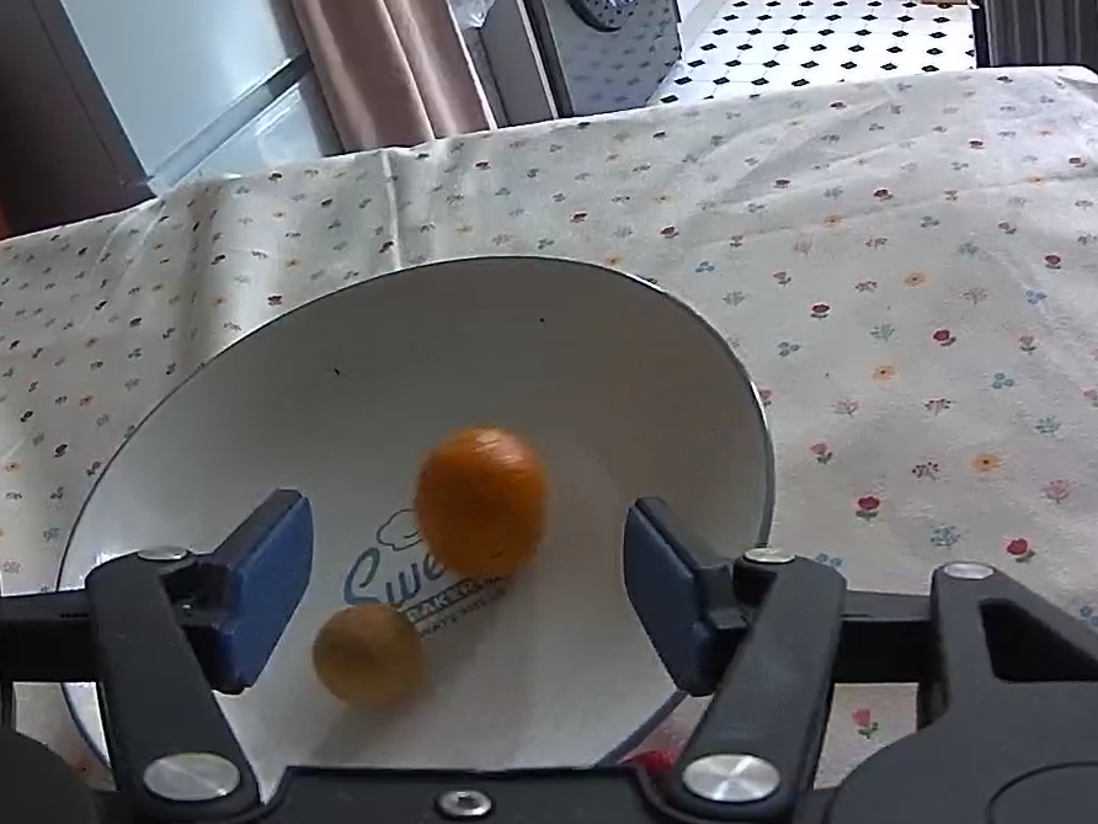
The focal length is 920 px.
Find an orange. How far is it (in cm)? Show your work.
Pixel: (481, 483)
Endpoints: (415, 502), (545, 502)
Span in pixels = 545 - 415 = 130 px
True span ~ 3.5 cm
Distance from the camera = focal length * true span / span in pixels = 920 * 3.5 / 130 = 24.8 cm
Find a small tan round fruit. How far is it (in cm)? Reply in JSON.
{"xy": [364, 650], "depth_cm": 21.9}
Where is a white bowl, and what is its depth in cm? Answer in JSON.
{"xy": [624, 389], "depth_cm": 26.8}
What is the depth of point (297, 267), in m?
0.427
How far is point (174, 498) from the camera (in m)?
0.284
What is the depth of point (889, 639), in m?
0.083
